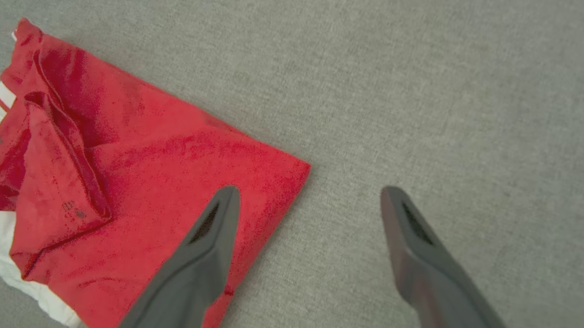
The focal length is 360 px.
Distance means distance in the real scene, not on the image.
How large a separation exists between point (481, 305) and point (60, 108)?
245 millimetres

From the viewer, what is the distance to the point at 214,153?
22.0 centimetres

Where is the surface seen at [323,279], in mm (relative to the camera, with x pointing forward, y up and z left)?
(207, -68, -19)

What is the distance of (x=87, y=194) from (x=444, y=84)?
0.222 m

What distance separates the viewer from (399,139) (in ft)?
0.708

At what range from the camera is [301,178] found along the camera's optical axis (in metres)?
0.214

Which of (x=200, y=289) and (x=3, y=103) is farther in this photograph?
(x=3, y=103)

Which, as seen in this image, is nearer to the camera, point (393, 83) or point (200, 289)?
point (200, 289)

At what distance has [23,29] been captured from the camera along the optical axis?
9.81 inches

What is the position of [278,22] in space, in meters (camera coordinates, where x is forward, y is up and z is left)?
(0.251, 0.099, 0.009)

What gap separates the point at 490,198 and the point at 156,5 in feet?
0.886

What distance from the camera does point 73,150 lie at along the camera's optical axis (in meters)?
0.210

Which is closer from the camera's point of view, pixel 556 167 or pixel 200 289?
pixel 200 289

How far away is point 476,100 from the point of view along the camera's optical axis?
0.703ft

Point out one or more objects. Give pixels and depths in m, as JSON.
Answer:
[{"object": "garment", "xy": [130, 186], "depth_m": 0.222}]

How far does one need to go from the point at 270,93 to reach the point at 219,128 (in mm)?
42

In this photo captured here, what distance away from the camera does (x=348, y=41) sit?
0.780ft

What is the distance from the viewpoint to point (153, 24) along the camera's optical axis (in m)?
0.271
